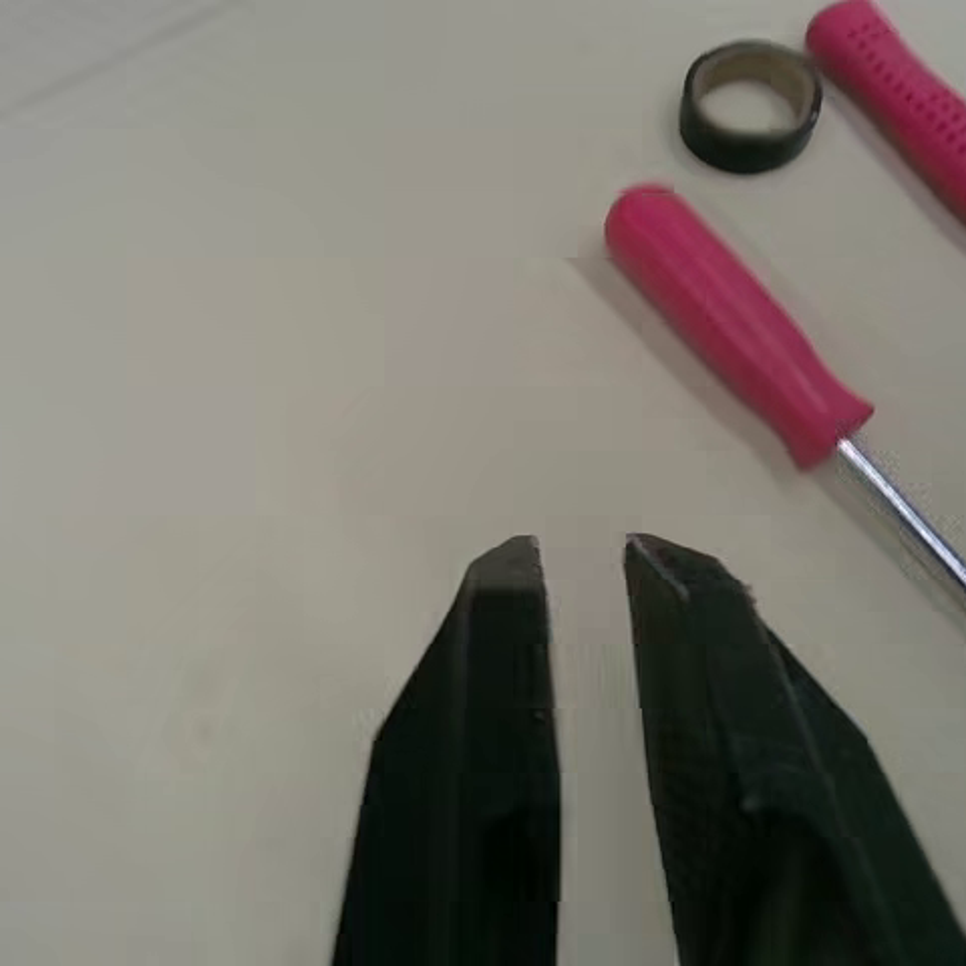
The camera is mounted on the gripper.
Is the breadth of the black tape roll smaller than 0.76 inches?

no

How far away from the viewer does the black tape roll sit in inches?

~9.0 inches

